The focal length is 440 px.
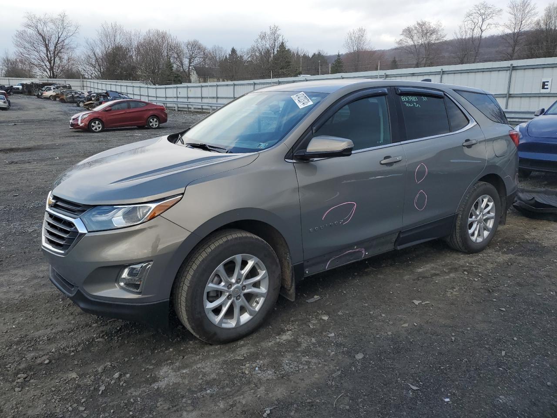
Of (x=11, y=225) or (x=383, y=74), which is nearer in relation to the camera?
(x=11, y=225)

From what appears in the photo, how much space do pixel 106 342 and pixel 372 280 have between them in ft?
7.77

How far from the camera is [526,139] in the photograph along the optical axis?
25.5 feet

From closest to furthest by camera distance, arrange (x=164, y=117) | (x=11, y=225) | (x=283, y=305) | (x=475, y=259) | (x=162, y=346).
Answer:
(x=162, y=346) < (x=283, y=305) < (x=475, y=259) < (x=11, y=225) < (x=164, y=117)

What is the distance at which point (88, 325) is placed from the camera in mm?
3391

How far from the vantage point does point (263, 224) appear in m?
3.21

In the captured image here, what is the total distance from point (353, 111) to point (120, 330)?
256 cm

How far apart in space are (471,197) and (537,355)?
6.50ft

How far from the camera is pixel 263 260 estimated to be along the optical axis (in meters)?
3.16

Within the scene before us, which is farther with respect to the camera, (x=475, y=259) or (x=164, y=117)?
(x=164, y=117)

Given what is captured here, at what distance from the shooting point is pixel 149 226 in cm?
270

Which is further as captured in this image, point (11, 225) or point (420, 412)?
point (11, 225)

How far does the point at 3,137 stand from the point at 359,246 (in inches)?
747

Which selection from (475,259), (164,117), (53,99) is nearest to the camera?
(475,259)

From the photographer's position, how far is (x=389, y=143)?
3.94 m

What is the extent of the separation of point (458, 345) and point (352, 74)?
26.9 metres

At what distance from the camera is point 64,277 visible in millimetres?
2910

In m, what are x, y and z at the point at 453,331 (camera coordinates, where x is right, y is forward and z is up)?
(1.30, 3.31, -0.91)

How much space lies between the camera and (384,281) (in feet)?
13.8

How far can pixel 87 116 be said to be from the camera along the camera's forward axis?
2055 centimetres

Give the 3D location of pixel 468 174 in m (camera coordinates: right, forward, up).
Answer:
(1.93, 4.53, 0.35)

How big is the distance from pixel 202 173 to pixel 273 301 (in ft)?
3.58

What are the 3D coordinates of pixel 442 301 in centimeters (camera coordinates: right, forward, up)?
(140, 379, -79)
